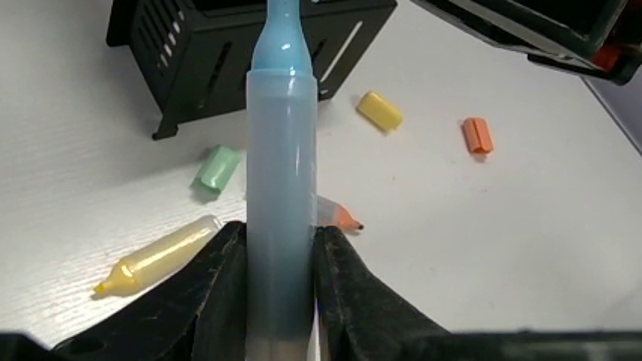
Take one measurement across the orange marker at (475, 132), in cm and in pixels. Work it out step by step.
Actual size ≈ 4.1 cm
Edge pixels: (471, 118), (483, 153)
Size in the image = √((483 − 471)² + (153 − 118)²) = 37 px
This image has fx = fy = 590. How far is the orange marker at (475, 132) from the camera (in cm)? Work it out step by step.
Depth = focal length × actual size / size in the image = 590 × 4.1 / 37 = 65.4 cm
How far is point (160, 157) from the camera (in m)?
0.46
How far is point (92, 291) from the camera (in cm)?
39.2
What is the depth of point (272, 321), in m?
0.12
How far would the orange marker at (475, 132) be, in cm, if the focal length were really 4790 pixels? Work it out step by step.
Depth = focal length × actual size / size in the image = 4790 × 4.1 / 37 = 530.8 cm
